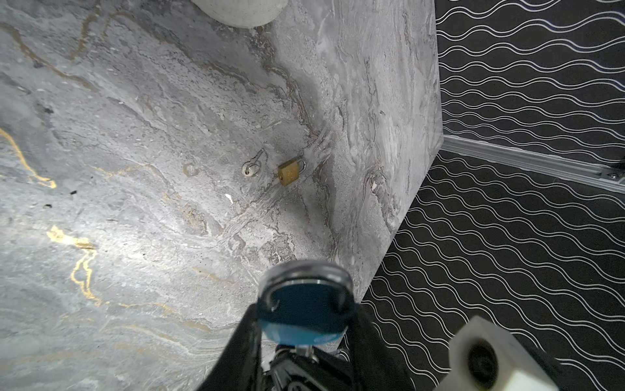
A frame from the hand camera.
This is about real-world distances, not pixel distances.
The distance from point x=379, y=300 to point x=535, y=243 is forty-two centimetres.
The camera sees point x=530, y=95 at a depth of forty-nine centimetres.
Out of point x=116, y=203 and point x=547, y=189, closest to the camera is point x=116, y=203.
